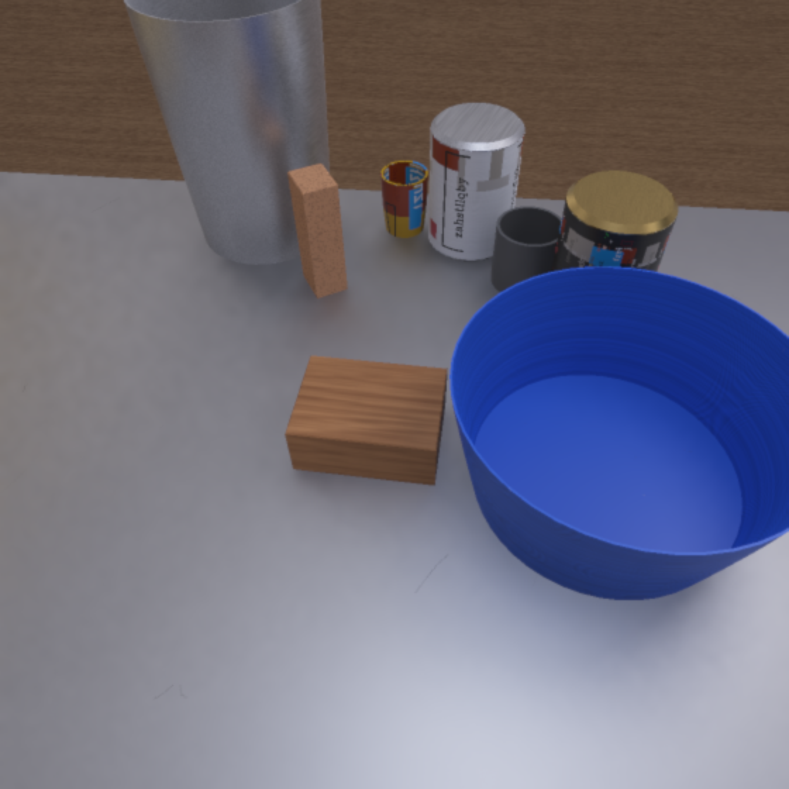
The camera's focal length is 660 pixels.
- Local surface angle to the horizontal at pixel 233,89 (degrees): 88
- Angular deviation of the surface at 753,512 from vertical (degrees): 12
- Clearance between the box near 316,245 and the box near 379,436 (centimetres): 10.4
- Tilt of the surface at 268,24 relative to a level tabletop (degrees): 88
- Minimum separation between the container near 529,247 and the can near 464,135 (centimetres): 0.7
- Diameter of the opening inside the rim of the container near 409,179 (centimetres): 3.7
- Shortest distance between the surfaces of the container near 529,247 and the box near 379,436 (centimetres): 13.1
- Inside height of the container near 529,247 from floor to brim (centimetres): 5.1
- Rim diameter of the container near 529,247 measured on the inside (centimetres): 5.0
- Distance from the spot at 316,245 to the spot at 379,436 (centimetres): 18.4
